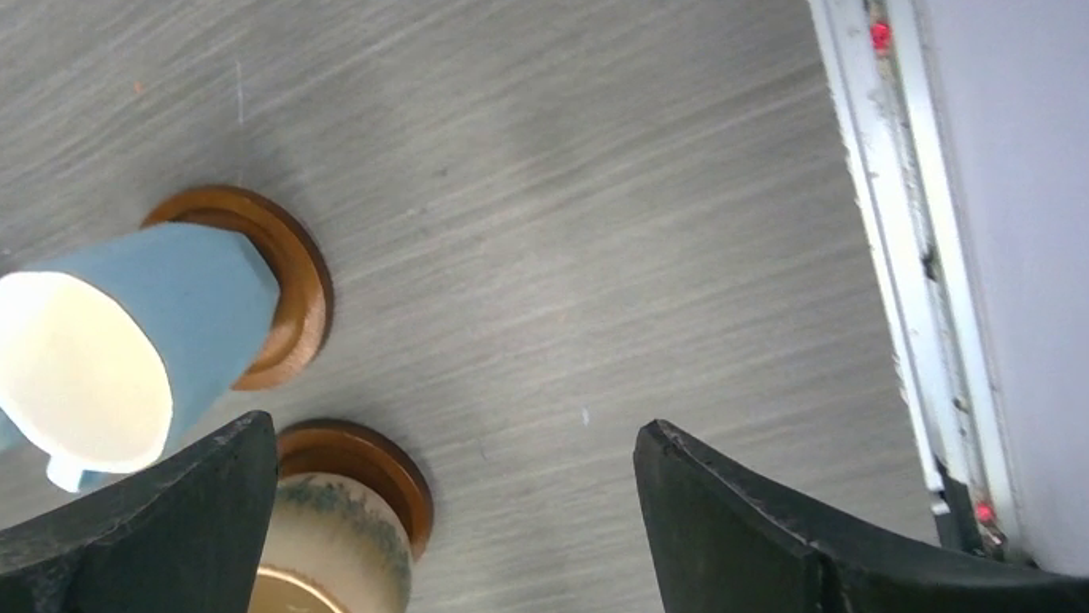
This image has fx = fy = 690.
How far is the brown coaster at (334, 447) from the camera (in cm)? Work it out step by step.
Physical size ≈ 9.4 cm
Edge pixels: (288, 429), (433, 518)
Size in pixels = √((433 − 288)² + (518 − 429)²) = 170 px
Depth = focal length × physical size ÷ size in pixels = 690 × 9.4 ÷ 170 = 38.2 cm
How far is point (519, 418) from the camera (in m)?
0.357
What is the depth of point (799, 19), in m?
0.263
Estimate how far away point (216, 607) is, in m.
0.113
